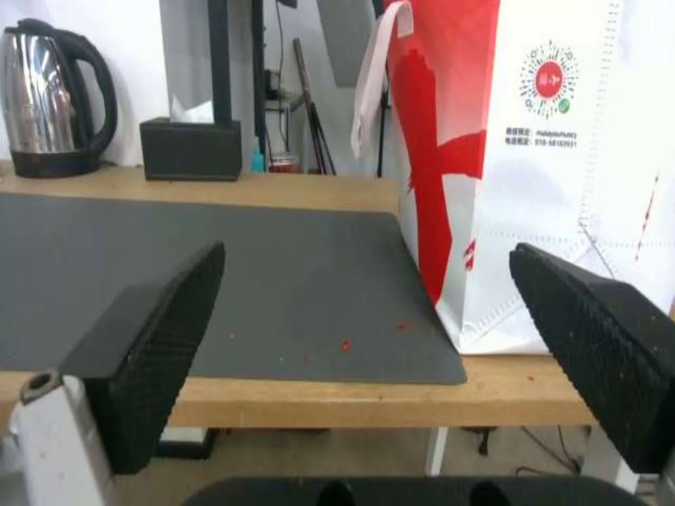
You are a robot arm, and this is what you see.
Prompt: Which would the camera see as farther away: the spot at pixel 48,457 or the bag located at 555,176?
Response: When the spot at pixel 48,457 and the bag located at 555,176 are compared by camera distance, the farther is the bag located at 555,176.

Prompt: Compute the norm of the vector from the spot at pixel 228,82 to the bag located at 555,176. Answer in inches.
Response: The spot at pixel 228,82 and the bag located at 555,176 sit about 34.9 inches from each other.

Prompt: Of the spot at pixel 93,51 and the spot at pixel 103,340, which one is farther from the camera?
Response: Of the pair the spot at pixel 103,340 and the spot at pixel 93,51, the one farther out is the spot at pixel 93,51.

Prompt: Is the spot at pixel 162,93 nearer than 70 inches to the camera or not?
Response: yes

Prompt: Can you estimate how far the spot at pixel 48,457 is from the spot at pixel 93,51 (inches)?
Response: Straight-line distance, the spot at pixel 93,51 to the spot at pixel 48,457: 36.0 inches.

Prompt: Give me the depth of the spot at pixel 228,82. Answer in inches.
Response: In camera coordinates, the spot at pixel 228,82 has a depth of 37.5 inches.

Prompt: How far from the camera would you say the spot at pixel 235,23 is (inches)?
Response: Measured from the camera, the spot at pixel 235,23 is 44.4 inches away.

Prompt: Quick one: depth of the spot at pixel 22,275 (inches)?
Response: The spot at pixel 22,275 has a depth from the camera of 15.7 inches.

